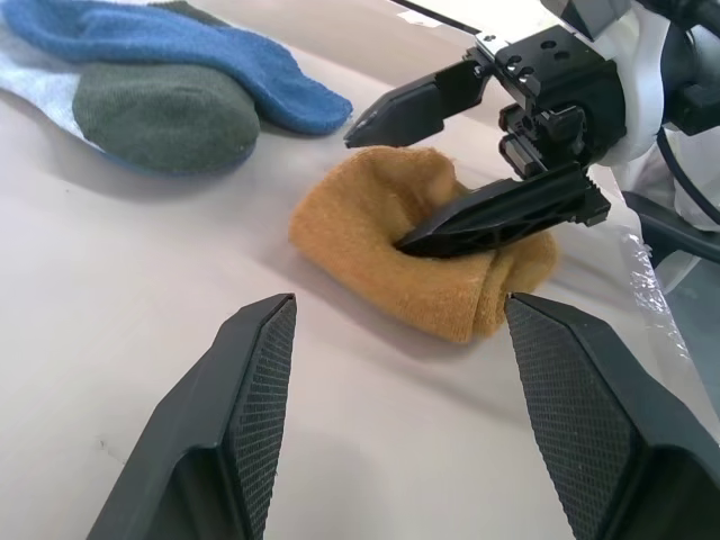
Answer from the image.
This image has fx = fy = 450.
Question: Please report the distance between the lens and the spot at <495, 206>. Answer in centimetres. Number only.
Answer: 16.2

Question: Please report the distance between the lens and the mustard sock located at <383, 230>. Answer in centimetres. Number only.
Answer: 17.2

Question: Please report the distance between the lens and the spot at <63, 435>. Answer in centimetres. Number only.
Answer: 10.8

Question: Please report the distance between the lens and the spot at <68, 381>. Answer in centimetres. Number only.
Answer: 11.7

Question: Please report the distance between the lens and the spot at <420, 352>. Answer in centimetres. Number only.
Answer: 15.8

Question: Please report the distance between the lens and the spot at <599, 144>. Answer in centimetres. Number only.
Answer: 17.3

